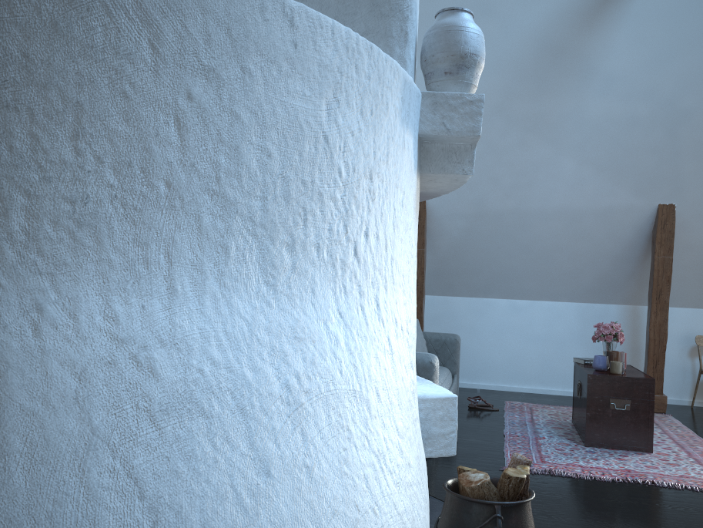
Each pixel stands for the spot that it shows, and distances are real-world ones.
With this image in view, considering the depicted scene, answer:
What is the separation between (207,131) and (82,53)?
0.25m

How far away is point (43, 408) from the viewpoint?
99cm

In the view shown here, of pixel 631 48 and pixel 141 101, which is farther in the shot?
pixel 631 48

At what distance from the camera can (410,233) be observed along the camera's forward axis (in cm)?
198

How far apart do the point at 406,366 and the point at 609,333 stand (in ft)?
12.6

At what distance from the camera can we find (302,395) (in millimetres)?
1294

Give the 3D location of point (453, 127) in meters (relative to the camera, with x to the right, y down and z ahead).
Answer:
(0.30, -0.41, 2.04)

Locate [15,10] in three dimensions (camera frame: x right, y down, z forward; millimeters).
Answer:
(-541, -407, 1088)

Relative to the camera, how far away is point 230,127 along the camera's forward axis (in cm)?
131

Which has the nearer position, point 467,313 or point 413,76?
point 413,76

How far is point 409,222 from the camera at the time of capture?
1.95 meters

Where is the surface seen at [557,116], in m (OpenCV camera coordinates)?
(1.74, -1.25, 5.82)

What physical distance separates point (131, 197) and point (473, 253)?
233 inches

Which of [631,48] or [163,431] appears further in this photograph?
[631,48]

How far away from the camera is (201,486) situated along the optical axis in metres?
1.04

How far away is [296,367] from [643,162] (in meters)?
5.41

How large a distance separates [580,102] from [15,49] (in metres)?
5.32

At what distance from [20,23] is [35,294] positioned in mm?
437

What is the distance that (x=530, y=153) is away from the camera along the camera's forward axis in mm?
6079

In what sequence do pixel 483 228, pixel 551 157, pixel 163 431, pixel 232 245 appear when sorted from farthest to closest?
pixel 483 228, pixel 551 157, pixel 232 245, pixel 163 431

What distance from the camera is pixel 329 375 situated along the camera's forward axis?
1383 millimetres

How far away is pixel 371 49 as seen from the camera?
1.64 metres

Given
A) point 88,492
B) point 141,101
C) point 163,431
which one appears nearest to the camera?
point 88,492
